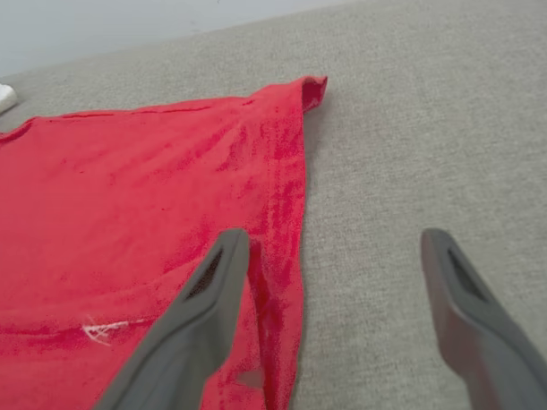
I'd like to know which is nearer the camera: the hem at (x=284, y=193) or the spot at pixel (x=70, y=161). The hem at (x=284, y=193).
I'd like to know which is nearer the camera: the spot at pixel (x=178, y=407) or the spot at pixel (x=286, y=100). The spot at pixel (x=178, y=407).
I'd like to know which is nearer the camera: the spot at pixel (x=338, y=275) or the spot at pixel (x=180, y=226). The spot at pixel (x=338, y=275).
I'd like to know which is nearer the camera: the spot at pixel (x=82, y=160) or the spot at pixel (x=176, y=27). The spot at pixel (x=82, y=160).
How far apart, point to point, are the hem at (x=284, y=193) and the spot at pixel (x=70, y=161) (meters)? 0.145 m.
Say how far the spot at pixel (x=180, y=226) is from the spot at pixel (x=82, y=160). Use meters. 0.099 m.
